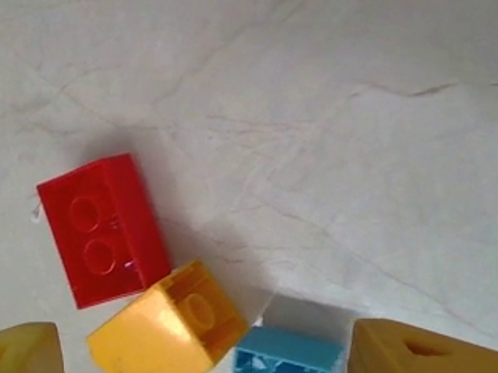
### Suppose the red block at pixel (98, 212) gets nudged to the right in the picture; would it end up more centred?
yes

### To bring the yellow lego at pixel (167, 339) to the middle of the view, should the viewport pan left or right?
left

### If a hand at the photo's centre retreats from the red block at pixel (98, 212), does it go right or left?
right

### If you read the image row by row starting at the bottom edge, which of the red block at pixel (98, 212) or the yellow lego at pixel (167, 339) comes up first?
the yellow lego

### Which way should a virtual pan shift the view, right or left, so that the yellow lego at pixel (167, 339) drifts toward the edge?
right

